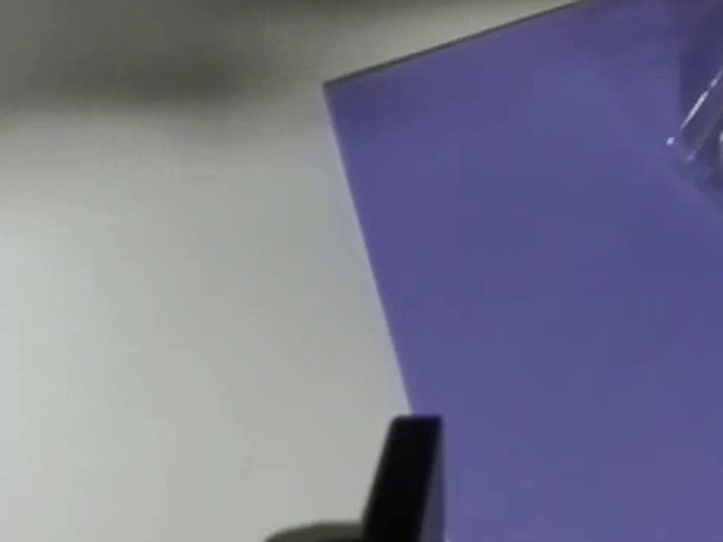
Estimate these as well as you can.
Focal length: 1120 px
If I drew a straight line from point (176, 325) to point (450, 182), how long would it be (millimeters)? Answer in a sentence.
The real-world distance between point (176, 325) and point (450, 182) is approximately 75 mm.
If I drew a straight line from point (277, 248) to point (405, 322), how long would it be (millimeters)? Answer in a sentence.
The real-world distance between point (277, 248) and point (405, 322) is approximately 40 mm.
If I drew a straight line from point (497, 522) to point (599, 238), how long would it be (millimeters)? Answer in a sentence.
The real-world distance between point (497, 522) and point (599, 238) is approximately 87 mm.
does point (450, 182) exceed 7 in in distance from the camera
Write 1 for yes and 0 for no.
1
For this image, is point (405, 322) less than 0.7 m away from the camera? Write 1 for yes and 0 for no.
1
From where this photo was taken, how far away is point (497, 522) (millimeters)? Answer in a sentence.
Along the camera's viewing axis, point (497, 522) is 319 mm out.
